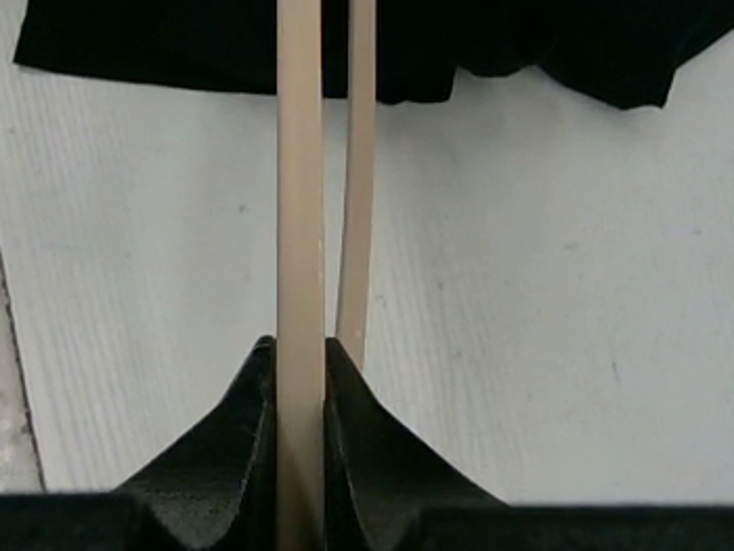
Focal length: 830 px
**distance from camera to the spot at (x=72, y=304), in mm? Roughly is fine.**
375 millimeters.

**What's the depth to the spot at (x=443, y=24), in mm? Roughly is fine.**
368 millimeters.

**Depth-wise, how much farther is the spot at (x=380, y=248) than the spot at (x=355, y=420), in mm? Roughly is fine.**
292 millimeters.

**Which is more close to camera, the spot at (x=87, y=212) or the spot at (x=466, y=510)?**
The spot at (x=466, y=510).

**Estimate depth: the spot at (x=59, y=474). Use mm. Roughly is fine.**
369 millimeters.

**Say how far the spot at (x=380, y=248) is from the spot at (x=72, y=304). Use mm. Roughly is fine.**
147 millimeters.

